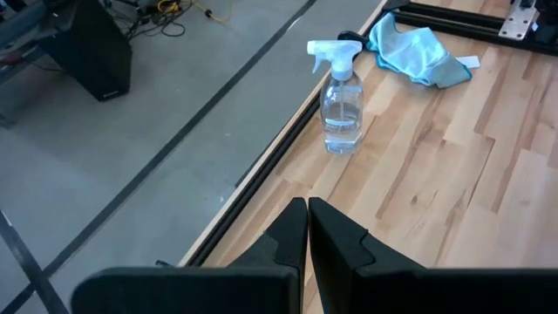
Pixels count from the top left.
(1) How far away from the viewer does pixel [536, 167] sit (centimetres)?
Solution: Estimated at 52 cm.
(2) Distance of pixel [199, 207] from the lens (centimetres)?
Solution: 159 cm or so.
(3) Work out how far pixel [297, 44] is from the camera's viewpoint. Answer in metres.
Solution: Pixel [297, 44] sits about 2.18 m away.
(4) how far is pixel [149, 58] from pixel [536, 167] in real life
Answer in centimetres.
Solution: approx 265 cm
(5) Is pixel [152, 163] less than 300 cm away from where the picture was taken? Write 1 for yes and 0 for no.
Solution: 1
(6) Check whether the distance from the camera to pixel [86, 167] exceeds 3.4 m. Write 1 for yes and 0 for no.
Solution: 0
